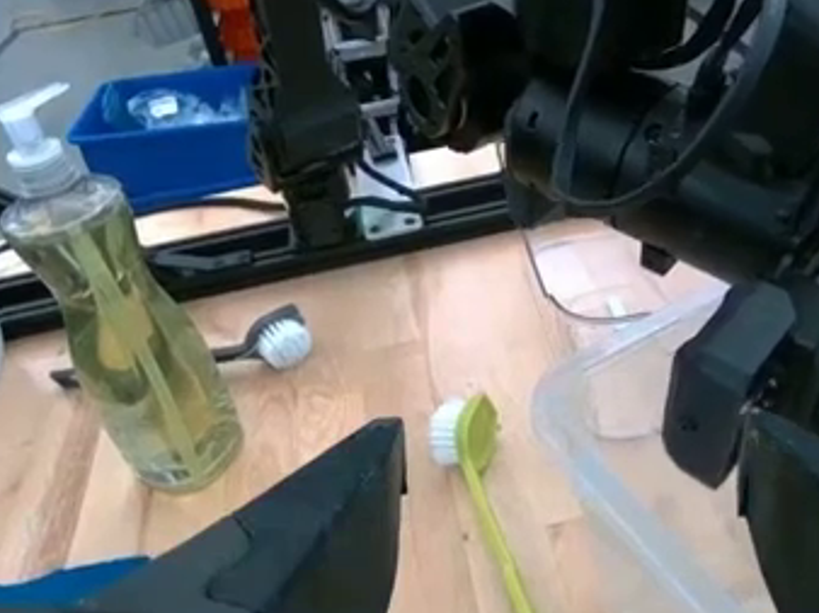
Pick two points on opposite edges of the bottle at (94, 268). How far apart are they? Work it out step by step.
Physical size ≈ 24.8 cm
Edge pixels: (10, 103), (205, 485)
Size in the image = √((205 − 10)² + (485 − 103)²) = 429 px
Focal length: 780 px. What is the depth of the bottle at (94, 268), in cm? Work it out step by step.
Distance from the camera = focal length × physical size / size in the image = 780 × 24.8 / 429 = 45.1 cm
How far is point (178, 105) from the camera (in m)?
2.31
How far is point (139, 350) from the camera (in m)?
0.44
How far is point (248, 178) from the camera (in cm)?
225.4
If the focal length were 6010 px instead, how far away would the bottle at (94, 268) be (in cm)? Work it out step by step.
Distance from the camera = focal length × physical size / size in the image = 6010 × 24.8 / 429 = 347.4 cm
